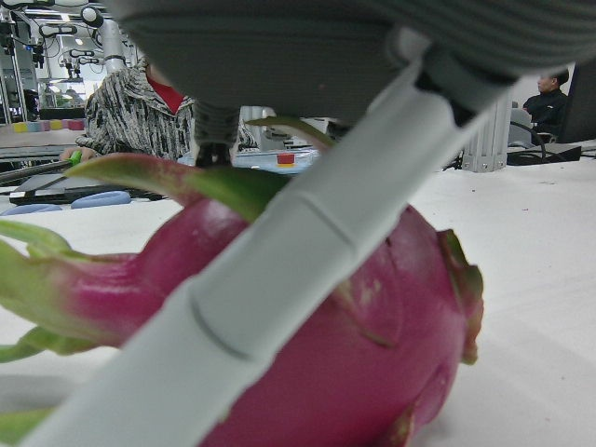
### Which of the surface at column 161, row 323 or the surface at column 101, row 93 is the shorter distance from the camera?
the surface at column 161, row 323

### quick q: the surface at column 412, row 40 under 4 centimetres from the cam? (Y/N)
N

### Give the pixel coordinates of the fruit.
column 354, row 354

